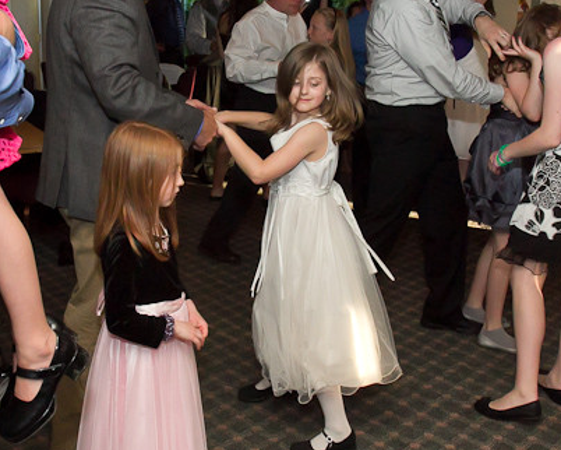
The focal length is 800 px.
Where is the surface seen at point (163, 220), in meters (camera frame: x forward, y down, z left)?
(2.25, -0.01, 0.33)

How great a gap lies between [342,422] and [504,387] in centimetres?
89

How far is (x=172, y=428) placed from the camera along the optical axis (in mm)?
2151

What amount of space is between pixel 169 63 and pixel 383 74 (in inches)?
188

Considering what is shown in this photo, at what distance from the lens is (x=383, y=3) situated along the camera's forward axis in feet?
11.6

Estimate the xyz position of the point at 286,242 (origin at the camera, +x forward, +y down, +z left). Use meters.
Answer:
(2.77, 0.06, -0.02)

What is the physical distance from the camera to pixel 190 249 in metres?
5.11

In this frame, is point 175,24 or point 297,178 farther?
point 175,24

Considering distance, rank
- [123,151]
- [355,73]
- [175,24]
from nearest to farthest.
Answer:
[123,151] < [355,73] < [175,24]

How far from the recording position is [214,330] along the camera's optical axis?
3.82m

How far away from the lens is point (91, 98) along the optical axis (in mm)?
2427

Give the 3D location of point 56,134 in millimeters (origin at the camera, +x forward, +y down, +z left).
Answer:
(2469, -275, 684)

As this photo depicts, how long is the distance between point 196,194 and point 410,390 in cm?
372

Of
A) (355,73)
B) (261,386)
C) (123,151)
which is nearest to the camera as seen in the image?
(123,151)

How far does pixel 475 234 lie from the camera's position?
18.2 feet

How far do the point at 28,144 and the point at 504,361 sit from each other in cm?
263

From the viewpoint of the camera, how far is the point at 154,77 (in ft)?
8.18

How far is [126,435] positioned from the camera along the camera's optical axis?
83.3 inches

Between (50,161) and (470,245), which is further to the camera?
(470,245)

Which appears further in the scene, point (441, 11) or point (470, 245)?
point (470, 245)

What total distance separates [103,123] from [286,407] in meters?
1.34

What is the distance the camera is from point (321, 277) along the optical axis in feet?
8.92

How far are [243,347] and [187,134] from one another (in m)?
1.49
